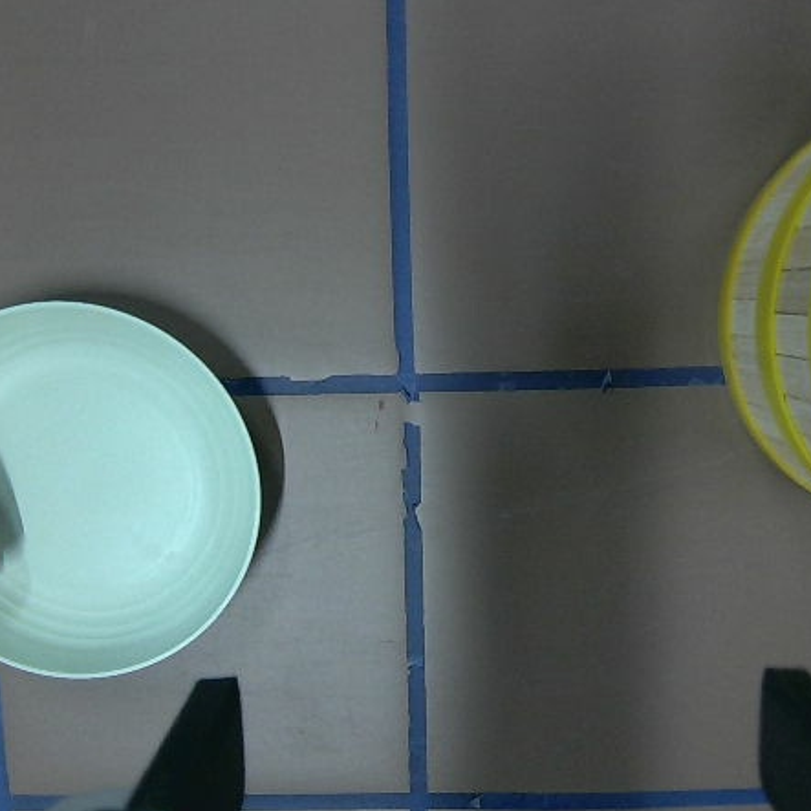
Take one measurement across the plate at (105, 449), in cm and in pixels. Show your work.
Actual size ≈ 20.0 cm
Opposite edges: (69, 302), (69, 676)
Apparent size = 676 - 302 = 374 px
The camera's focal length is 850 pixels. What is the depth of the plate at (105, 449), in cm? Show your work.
Depth = focal length * actual size / apparent size = 850 * 20.0 / 374 = 45.5 cm
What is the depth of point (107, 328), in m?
0.440
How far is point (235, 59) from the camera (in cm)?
43.8
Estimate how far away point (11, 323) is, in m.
0.436
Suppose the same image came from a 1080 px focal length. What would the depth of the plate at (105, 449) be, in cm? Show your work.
Depth = focal length * actual size / apparent size = 1080 * 20.0 / 374 = 57.8 cm
